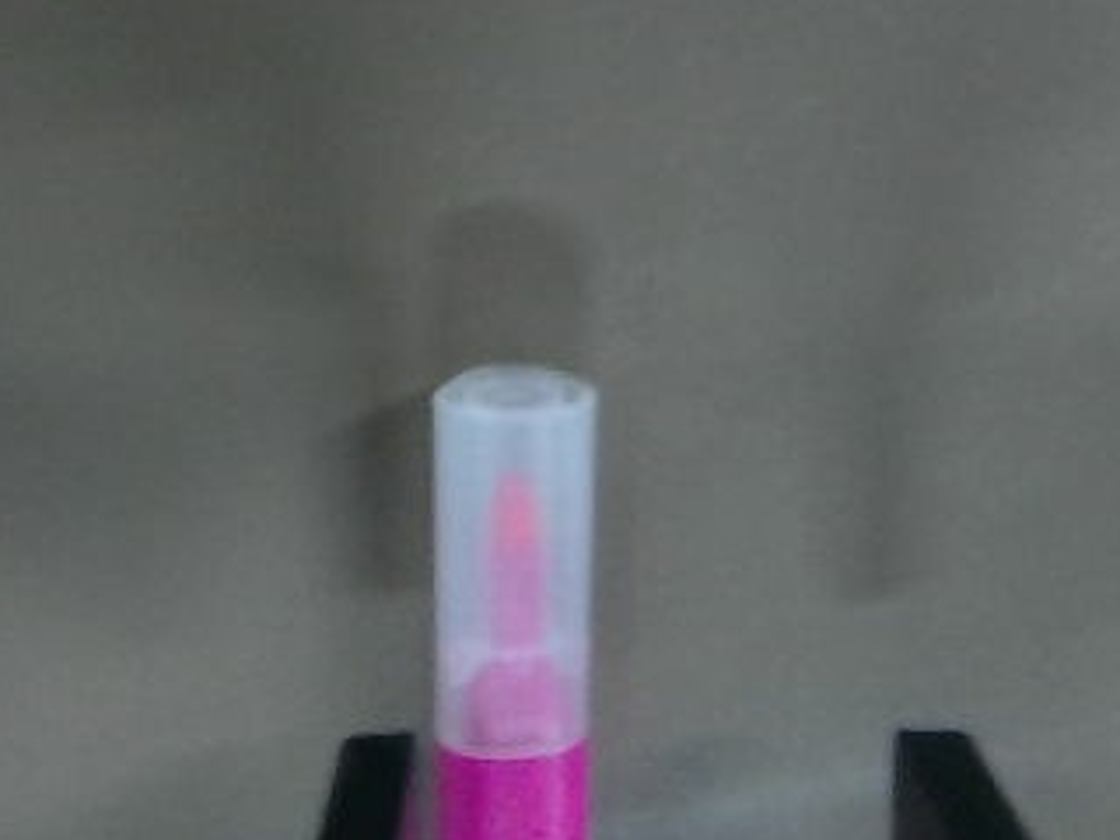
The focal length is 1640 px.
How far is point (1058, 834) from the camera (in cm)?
18.8
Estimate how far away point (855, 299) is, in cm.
17.0
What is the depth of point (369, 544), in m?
0.178
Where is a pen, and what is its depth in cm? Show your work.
Pixel: (512, 428)
Opposite edges: (439, 721), (586, 721)
Span in pixels = 586 - 439 = 147 px
True span ≈ 1.5 cm
Distance from the camera = focal length × true span / span in pixels = 1640 × 1.5 / 147 = 16.7 cm
